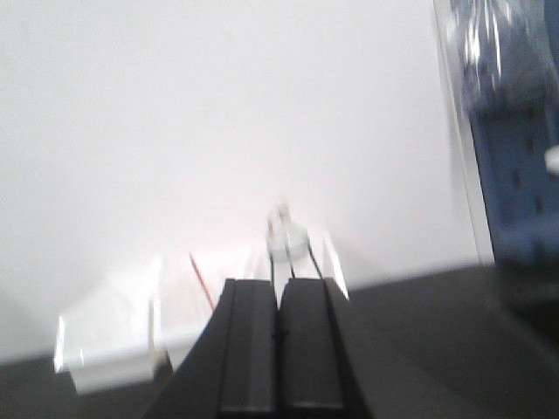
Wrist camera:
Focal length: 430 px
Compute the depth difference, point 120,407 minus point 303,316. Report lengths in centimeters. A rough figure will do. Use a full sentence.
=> The depth of point 120,407 exceeds that of point 303,316 by 51 centimetres.
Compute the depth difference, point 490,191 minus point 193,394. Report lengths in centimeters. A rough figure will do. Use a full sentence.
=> The depth of point 490,191 exceeds that of point 193,394 by 76 centimetres.
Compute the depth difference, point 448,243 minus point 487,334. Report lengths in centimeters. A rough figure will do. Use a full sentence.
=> The depth of point 448,243 exceeds that of point 487,334 by 29 centimetres.
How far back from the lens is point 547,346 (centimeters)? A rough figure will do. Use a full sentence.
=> As far as I can tell, point 547,346 is 53 centimetres from the camera.
